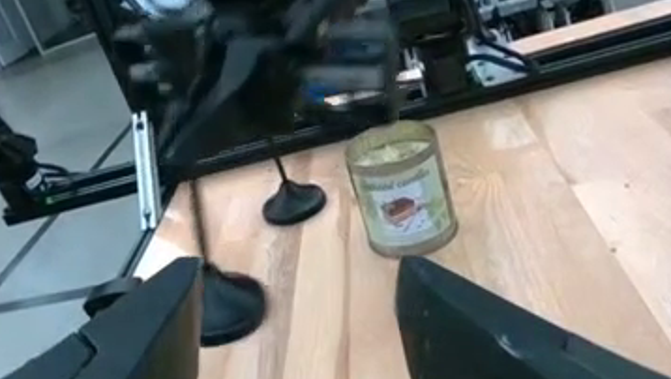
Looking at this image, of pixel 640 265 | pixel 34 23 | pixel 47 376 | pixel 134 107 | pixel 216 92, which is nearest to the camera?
pixel 47 376

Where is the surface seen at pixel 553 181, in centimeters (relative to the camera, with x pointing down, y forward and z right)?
(-0.8, 56.1, 18.4)

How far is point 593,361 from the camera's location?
2.86 inches

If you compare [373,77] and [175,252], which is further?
[175,252]

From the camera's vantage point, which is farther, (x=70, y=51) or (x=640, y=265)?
(x=70, y=51)

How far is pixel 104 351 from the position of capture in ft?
0.218

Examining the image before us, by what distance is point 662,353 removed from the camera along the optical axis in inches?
15.06

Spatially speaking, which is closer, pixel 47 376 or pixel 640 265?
pixel 47 376

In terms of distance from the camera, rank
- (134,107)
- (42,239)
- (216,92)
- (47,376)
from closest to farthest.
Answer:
1. (47,376)
2. (216,92)
3. (134,107)
4. (42,239)

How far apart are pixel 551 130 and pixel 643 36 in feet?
0.620

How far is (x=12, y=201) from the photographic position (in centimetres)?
80.3

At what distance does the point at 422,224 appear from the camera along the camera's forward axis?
1.654 feet

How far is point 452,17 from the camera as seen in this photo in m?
0.677

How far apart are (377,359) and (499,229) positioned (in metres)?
0.162

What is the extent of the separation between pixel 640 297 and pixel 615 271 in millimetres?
29

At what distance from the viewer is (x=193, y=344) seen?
0.310ft

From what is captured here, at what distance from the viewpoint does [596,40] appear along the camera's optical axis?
0.764 m

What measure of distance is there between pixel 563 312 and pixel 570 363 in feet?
1.244

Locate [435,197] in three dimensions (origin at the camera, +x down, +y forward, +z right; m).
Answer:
(0.006, 0.503, 0.077)

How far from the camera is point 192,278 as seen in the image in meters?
0.093

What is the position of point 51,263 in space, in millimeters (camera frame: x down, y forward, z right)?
(319, 2442, -1211)

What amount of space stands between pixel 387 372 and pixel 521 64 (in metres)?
0.451

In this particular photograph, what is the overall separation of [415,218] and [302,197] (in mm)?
168
